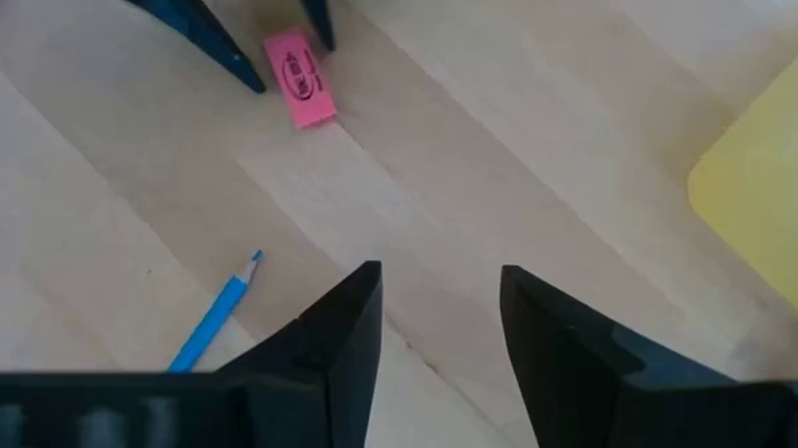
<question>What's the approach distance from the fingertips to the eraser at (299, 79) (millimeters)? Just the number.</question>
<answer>111</answer>
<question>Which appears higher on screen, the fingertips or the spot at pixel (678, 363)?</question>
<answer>the fingertips</answer>
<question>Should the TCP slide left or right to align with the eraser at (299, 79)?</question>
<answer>left</answer>
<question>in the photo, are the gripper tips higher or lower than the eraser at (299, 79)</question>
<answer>lower</answer>
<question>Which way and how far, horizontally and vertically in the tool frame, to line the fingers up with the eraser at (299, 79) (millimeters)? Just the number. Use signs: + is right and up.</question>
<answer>[-59, 39]</answer>
